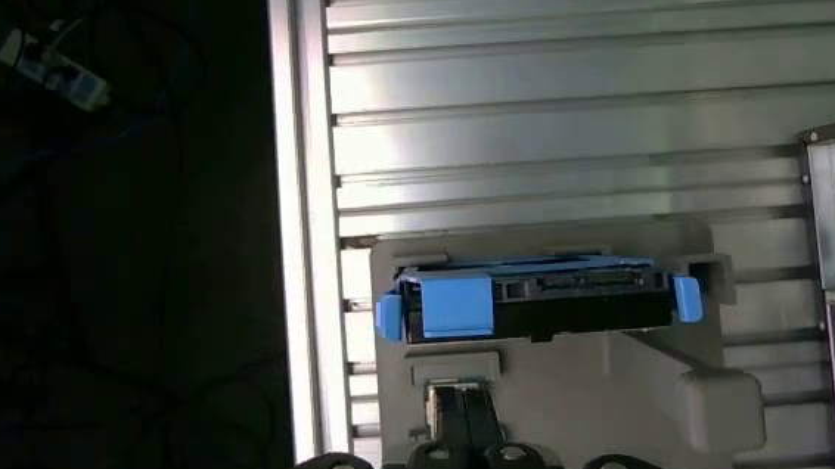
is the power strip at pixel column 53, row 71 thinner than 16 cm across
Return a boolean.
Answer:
True
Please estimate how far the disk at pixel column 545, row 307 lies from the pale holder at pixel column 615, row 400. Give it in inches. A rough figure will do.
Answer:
Approximately 7 in
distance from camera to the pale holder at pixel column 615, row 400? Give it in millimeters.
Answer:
Approximately 362 mm
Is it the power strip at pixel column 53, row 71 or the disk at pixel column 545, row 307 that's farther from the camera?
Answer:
The power strip
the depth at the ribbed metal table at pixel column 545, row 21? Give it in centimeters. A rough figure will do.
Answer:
Approximately 38 cm
